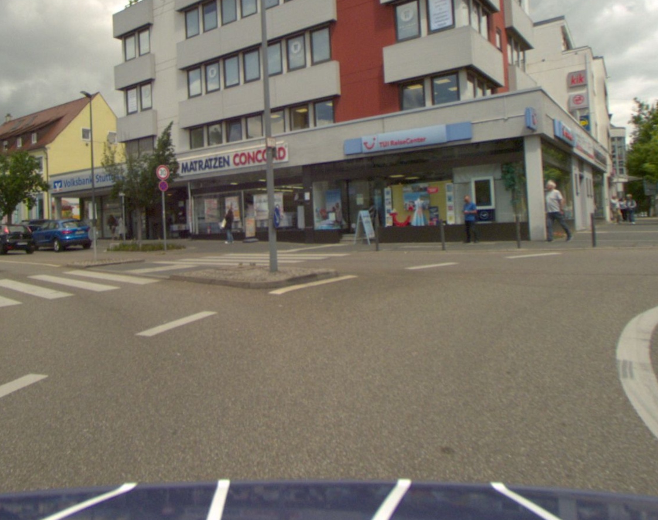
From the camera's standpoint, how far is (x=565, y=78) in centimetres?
3971

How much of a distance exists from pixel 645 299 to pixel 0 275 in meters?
14.8

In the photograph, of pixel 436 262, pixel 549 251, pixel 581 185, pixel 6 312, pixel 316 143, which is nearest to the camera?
pixel 6 312

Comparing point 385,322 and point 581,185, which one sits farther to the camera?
point 581,185

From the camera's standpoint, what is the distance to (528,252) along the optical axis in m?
15.6

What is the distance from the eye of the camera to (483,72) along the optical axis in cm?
2350

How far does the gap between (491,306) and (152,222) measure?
1156 inches

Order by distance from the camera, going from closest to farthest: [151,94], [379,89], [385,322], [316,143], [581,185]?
1. [385,322]
2. [316,143]
3. [379,89]
4. [581,185]
5. [151,94]

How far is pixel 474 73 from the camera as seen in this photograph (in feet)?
77.2

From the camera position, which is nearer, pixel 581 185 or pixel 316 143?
pixel 316 143

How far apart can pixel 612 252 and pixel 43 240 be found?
77.6 feet

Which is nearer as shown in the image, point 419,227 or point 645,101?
point 419,227

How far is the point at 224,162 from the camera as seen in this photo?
25302 mm

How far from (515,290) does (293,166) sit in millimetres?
14899

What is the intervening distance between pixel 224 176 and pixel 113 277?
44.0ft

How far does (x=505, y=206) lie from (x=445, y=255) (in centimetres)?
570

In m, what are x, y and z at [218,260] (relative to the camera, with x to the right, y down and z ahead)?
(-3.70, 0.02, 17.13)

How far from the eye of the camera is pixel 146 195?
877 inches

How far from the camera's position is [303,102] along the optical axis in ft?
86.0

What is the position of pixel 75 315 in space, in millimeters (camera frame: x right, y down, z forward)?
(-4156, 935, 8194)

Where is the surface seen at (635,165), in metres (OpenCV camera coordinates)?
(21.21, -7.01, 42.87)

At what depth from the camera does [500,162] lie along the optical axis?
64.4ft

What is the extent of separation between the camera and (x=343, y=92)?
25.5 metres
